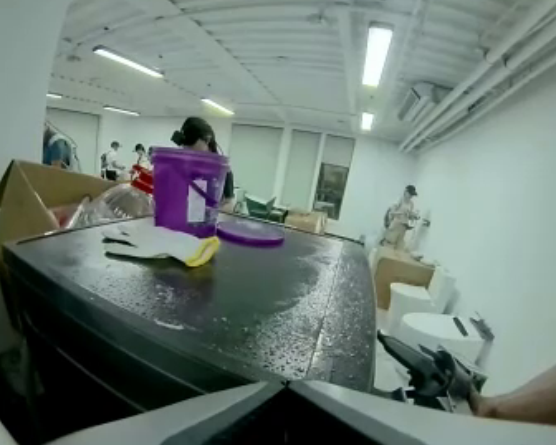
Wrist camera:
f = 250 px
camera range to the purple jug at (187, 189) ... 47 cm.
depth to the black table at (237, 298) ... 28 cm.
nearer of the yellow-white cloth at (161, 248) and the surface at (282, 57) ... The yellow-white cloth at (161, 248).
3D distance between the yellow-white cloth at (161, 248) and the black table at (237, 298) ... 16 cm.
